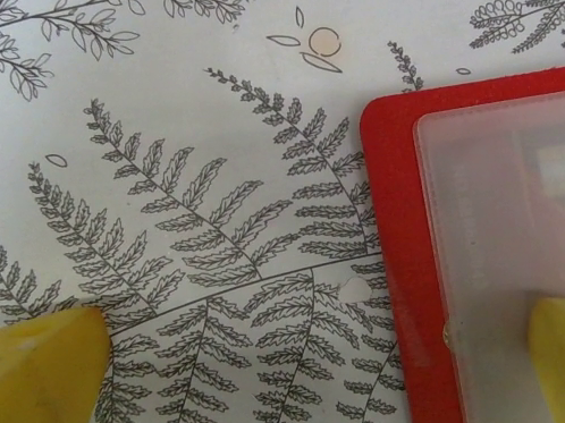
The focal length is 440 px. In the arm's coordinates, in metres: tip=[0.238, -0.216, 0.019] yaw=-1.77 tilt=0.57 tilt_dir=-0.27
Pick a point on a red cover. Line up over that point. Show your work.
Red cover: at (390, 231)
Where the gripper would land: (315, 319)
Gap right in the image ~ 0.016 m
Gap up in the image ~ 0.020 m
Image right, in the arm's axes = (cos(yaw), sin(yaw)) = (cos(-1.77), sin(-1.77)) = (-0.198, -0.980)
Image up, in the arm's axes = (-sin(yaw), cos(yaw)) = (0.980, -0.198)
Move = gap right * image right + gap up * image up = 0.016 * (-0.198, -0.980) + 0.020 * (0.980, -0.198) = (0.016, -0.020) m
Target = tip + move = (0.238, -0.216) + (0.016, -0.020) = (0.254, -0.236) m
Distance to move = sqrt(0.016**2 + (-0.020)**2) = 0.026 m
Already lined up (within 0.02 m)? 0.026 >= 0.02, so no
